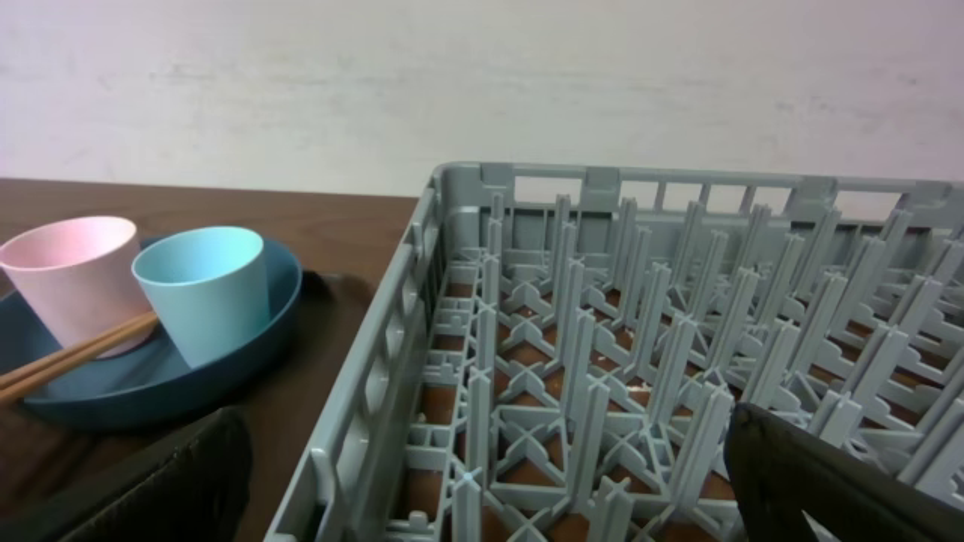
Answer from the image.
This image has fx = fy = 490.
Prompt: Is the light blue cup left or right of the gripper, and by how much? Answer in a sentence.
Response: With respect to the gripper tips, the lateral displacement of the light blue cup is 15.8 cm to the left.

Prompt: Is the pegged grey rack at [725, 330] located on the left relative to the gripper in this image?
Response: No.

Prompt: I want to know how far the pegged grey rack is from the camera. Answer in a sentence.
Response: The pegged grey rack sits 33.4 cm from the camera.

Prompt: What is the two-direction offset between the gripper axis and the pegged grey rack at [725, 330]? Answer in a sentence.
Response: In gripper coordinates, pointing the fingers straight at the pegged grey rack at [725, 330] calls for a shift of 16.8 cm to the right and 10.6 cm down.

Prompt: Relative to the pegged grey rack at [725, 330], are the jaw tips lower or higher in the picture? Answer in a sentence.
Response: In the picture, the jaw tips appear lower than the pegged grey rack at [725, 330].

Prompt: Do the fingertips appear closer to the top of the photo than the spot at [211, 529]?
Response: Yes.

